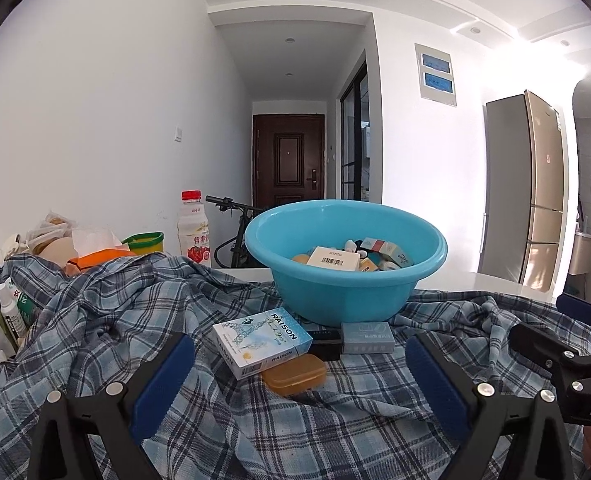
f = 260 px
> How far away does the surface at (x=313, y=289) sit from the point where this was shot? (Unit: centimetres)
29.7 cm
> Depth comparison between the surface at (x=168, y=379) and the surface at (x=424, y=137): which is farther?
the surface at (x=424, y=137)
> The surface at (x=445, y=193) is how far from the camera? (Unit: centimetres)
160.6 cm
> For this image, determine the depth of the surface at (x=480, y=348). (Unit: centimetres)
22.9 cm
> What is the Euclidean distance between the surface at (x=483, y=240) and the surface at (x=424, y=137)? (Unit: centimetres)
95.4 cm
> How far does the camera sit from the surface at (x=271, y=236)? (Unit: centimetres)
42.2 cm
